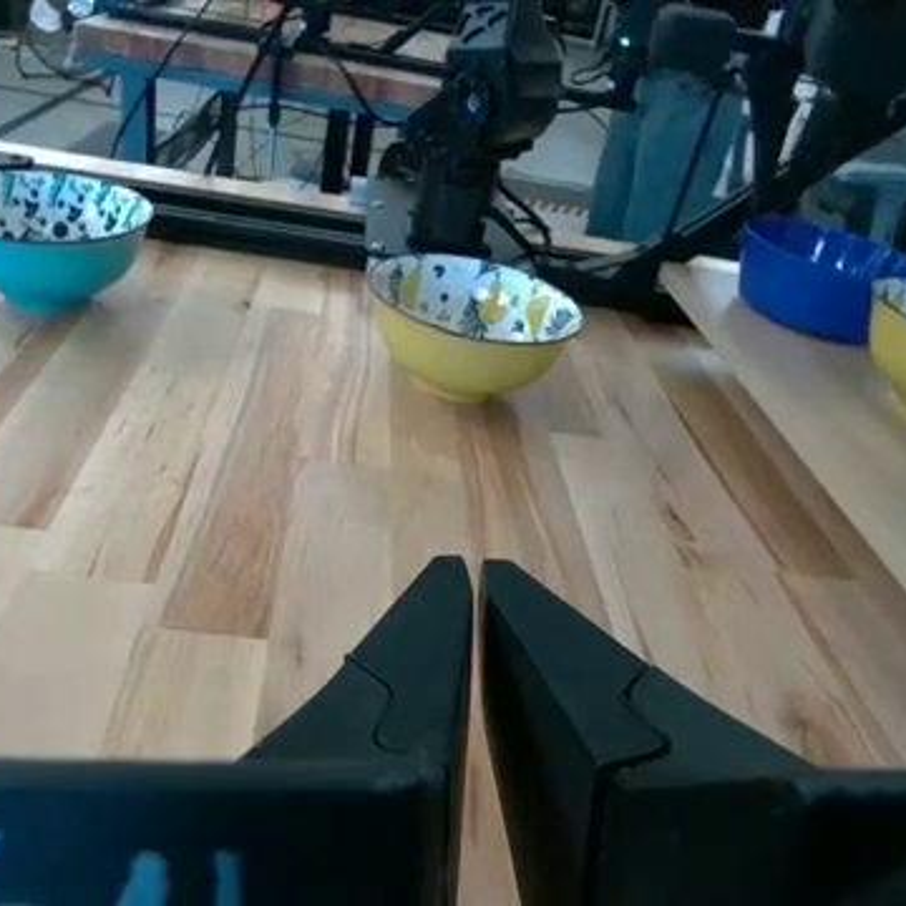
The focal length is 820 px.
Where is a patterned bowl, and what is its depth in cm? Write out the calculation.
Position in the image: (489, 305)
Edges: (381, 328), (580, 328)
Size in pixels = 580 - 381 = 199 px
Actual size ≈ 10.8 cm
Depth = focal length × actual size / size in pixels = 820 × 10.8 / 199 = 44.5 cm
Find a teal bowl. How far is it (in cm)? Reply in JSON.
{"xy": [51, 252], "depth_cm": 42.4}
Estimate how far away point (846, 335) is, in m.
0.500
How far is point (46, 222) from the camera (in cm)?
50.5
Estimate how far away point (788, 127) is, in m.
0.492
